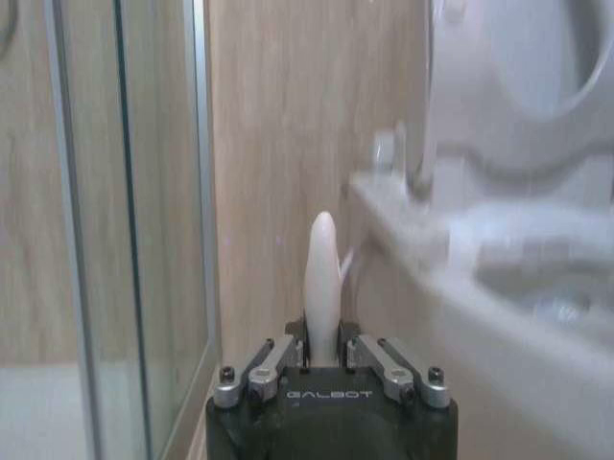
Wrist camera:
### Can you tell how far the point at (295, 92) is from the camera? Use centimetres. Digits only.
81.9

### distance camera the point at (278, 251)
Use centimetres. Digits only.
83.8

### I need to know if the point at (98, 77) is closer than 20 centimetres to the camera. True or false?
false

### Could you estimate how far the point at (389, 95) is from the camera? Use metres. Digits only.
0.843

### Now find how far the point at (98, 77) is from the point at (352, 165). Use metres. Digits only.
0.591

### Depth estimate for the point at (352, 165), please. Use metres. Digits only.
0.844

